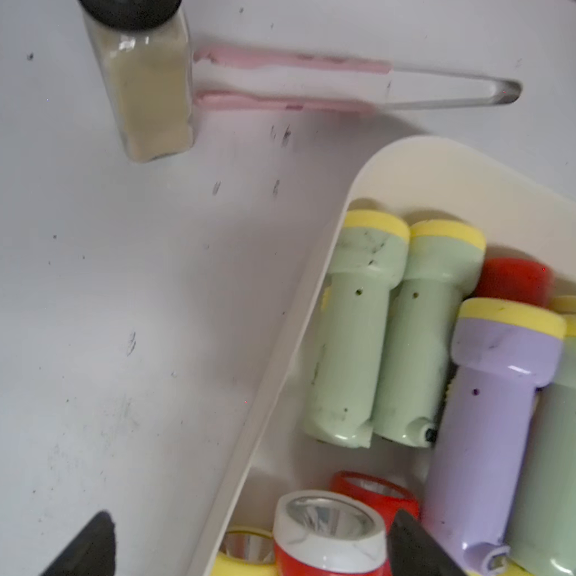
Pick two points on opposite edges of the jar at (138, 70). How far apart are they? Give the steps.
True span ≈ 4.1 cm
Opposite edges: (102, 76), (190, 62)
Apparent span = √((190 − 102)² + (76 − 62)²) = 89 px
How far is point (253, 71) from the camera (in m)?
0.26
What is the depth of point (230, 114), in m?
0.25
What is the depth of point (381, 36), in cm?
27.9
